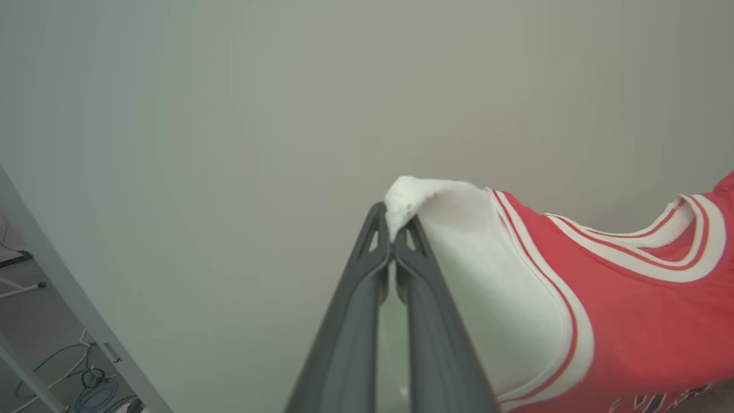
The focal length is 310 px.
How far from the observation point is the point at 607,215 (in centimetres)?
43.1

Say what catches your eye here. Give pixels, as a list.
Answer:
- garment [638, 302]

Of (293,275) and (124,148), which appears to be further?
(293,275)

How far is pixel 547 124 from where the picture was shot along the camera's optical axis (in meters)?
0.365

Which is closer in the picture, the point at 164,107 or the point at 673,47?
the point at 164,107

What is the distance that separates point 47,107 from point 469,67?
0.429m

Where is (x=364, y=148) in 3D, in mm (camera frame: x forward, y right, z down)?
(345, -3, -66)

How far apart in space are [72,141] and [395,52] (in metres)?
0.339

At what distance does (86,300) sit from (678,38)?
2.629 ft

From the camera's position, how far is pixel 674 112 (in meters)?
0.385

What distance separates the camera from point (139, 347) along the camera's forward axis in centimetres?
40.2

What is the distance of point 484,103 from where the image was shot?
345 mm

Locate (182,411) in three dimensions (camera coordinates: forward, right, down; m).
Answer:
(0.453, -0.268, 0.297)

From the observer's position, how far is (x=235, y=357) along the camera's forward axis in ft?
1.401

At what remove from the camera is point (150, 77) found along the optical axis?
0.292 m

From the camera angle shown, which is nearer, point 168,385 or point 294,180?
point 294,180

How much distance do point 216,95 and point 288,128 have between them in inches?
2.97

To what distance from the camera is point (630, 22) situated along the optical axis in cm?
33.3
